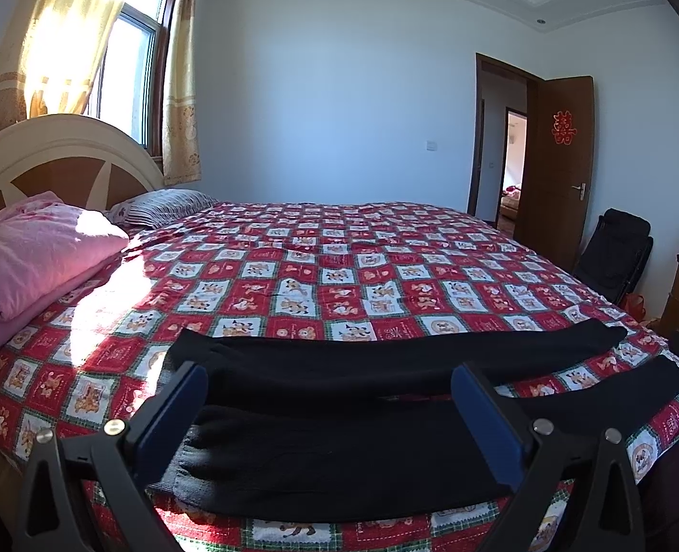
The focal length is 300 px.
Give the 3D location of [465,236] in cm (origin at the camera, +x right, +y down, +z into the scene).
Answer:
(50.4, -15.7, 109.3)

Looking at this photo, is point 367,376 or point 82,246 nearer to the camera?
point 367,376

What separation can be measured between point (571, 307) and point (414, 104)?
2.257 metres

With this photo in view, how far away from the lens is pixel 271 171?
231.9cm

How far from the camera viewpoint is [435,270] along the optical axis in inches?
28.83

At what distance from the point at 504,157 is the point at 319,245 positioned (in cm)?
439.6

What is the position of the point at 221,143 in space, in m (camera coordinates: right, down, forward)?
(-0.988, -1.133, 2.169)

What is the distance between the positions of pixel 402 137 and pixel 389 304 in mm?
2170

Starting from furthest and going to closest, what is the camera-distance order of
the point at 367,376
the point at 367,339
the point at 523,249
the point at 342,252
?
1. the point at 523,249
2. the point at 342,252
3. the point at 367,339
4. the point at 367,376

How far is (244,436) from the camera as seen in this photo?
26.5 cm

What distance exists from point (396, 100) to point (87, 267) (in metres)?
2.475

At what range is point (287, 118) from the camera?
84.83 inches

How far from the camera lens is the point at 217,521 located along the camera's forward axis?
0.598 feet

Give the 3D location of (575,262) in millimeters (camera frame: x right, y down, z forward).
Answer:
(2114, -130, 1984)

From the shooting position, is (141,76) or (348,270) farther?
(141,76)

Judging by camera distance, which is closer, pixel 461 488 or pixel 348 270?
pixel 461 488

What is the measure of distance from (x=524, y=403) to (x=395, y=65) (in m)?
2.639

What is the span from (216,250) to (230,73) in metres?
2.069

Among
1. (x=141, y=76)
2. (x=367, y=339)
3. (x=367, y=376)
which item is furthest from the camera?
(x=141, y=76)

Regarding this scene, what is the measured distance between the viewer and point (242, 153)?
7.315 ft

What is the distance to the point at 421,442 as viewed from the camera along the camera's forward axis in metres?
0.272

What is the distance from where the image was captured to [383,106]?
2.181 meters

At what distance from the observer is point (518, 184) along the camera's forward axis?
4.049 m
